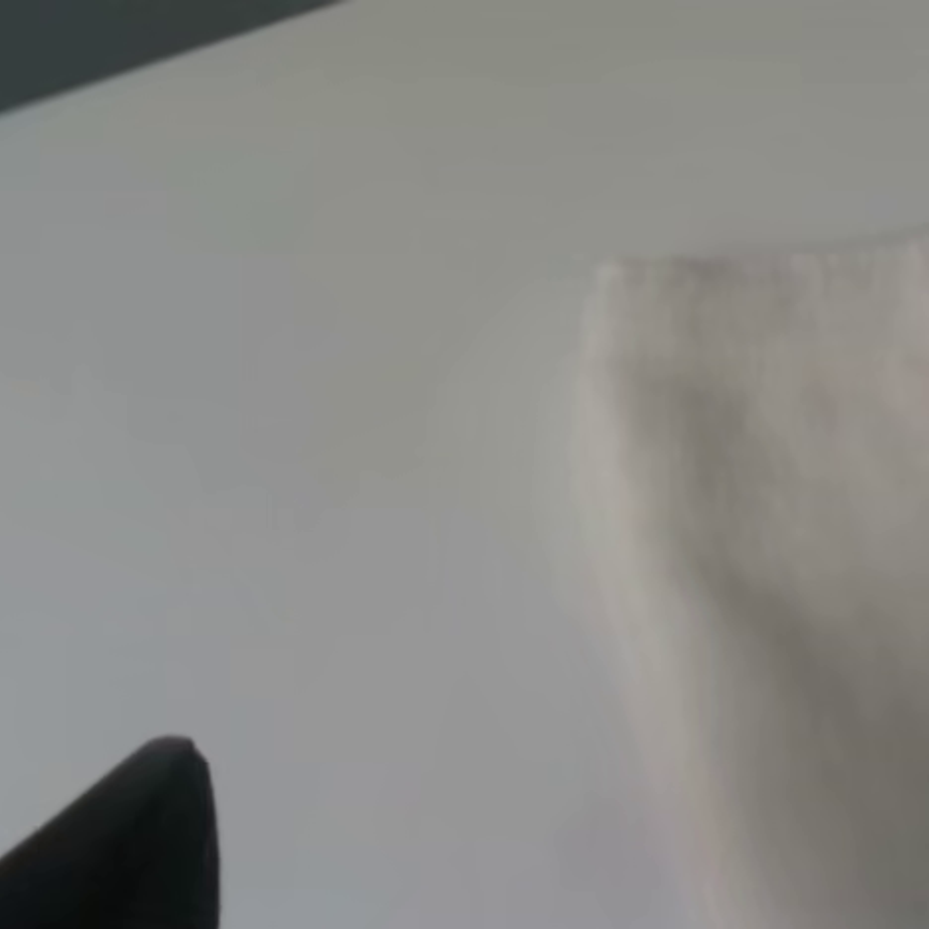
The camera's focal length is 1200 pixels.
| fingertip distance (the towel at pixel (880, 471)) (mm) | 120 |
